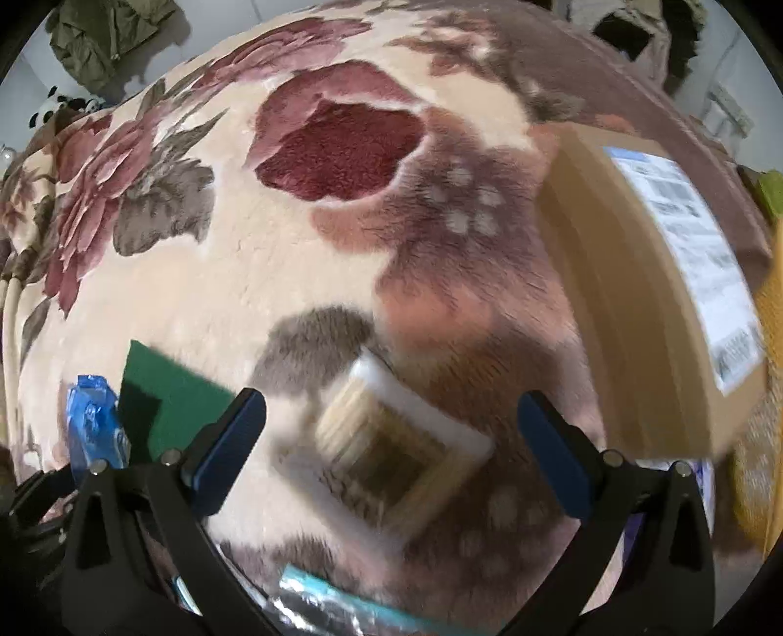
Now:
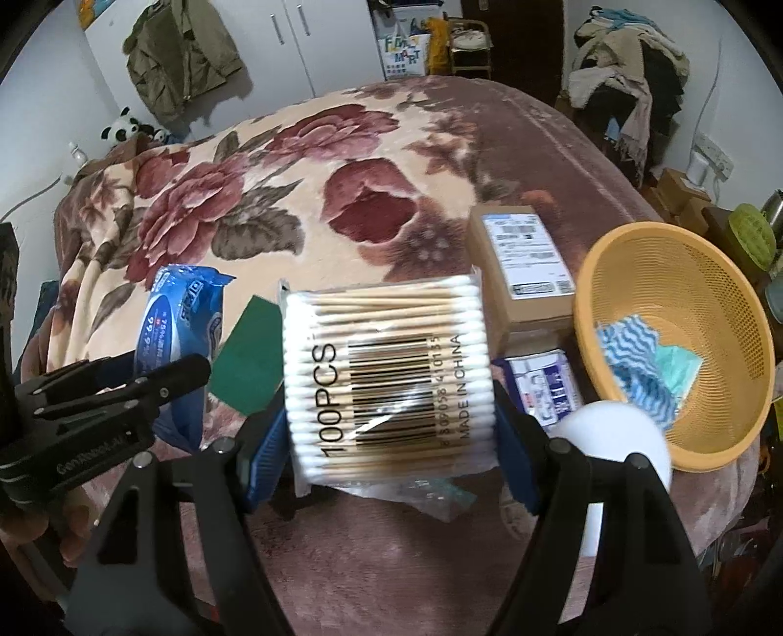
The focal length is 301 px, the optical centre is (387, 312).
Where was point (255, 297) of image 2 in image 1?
[135, 345]
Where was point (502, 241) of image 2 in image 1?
[667, 218]
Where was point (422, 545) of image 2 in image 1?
out of view
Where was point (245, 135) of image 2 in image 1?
[173, 79]
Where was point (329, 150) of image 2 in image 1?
[270, 67]
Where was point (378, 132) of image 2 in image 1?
[342, 37]
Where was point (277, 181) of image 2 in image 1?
[193, 121]
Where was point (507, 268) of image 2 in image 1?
[698, 298]
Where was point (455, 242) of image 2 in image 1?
[514, 194]
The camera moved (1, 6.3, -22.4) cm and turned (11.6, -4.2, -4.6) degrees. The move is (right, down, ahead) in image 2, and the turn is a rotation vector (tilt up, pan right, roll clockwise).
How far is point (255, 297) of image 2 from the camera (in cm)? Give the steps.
Match in image 1: (135, 345)
Lens distortion: too large to triangulate
Estimated depth ≈ 39.1 cm
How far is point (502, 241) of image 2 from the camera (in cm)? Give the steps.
Match in image 1: (667, 218)
Lens distortion: too large to triangulate
Estimated depth ≈ 30.7 cm
